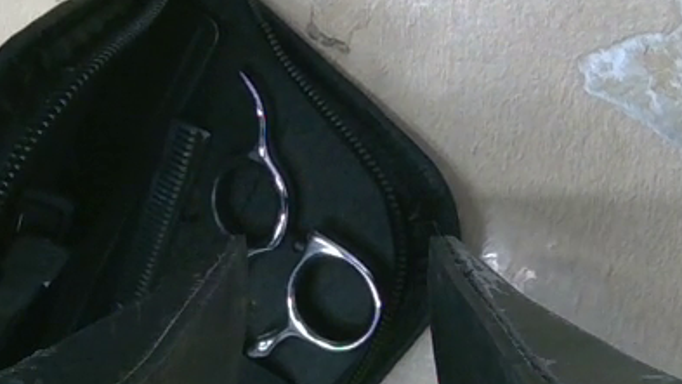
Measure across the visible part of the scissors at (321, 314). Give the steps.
Actual size ≈ 2.3 cm
Opposite edges: (286, 296), (367, 339)
Size in pixels = √((367 - 286)² + (339 - 296)²) = 92 px
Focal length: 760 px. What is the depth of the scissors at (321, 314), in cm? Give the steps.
Distance = focal length × actual size / size in pixels = 760 × 2.3 / 92 = 19.0 cm
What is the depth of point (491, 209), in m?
0.167
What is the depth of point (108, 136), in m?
0.188
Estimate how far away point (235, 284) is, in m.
0.124
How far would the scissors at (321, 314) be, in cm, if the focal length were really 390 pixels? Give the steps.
Distance = focal length × actual size / size in pixels = 390 × 2.3 / 92 = 9.7 cm
